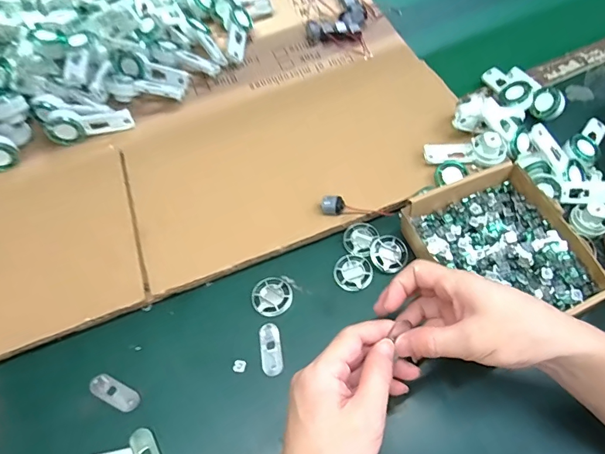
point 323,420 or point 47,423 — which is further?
point 47,423

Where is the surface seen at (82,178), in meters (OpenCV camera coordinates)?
(-0.254, -0.055, 0.533)

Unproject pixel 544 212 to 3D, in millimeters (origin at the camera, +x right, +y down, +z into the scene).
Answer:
(252, -15, 401)

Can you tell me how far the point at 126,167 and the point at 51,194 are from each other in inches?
3.40

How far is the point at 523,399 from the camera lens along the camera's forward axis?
0.347 metres

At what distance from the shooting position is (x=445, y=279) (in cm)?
29.9

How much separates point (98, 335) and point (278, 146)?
0.930 feet

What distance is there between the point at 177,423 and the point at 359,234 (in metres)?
0.249

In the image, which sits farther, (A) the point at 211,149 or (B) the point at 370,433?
(A) the point at 211,149

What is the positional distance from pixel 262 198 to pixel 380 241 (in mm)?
147

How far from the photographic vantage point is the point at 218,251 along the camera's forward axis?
1.480 ft

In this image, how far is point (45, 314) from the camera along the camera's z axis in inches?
17.41

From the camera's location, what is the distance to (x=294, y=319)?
0.419m

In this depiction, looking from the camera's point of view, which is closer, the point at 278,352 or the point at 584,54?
the point at 278,352

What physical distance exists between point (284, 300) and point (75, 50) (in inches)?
17.37

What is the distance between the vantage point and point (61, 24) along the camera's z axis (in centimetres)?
62.3

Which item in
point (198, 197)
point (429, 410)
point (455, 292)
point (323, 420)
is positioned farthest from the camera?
point (198, 197)

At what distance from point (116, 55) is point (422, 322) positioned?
1.750ft

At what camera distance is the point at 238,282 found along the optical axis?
0.441 meters

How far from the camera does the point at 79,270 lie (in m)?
0.463

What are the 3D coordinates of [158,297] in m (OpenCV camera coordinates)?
(-0.139, 0.071, 0.432)

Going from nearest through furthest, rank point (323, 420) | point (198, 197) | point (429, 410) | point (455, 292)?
point (323, 420) < point (455, 292) < point (429, 410) < point (198, 197)

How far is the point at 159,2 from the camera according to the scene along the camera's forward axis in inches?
25.29
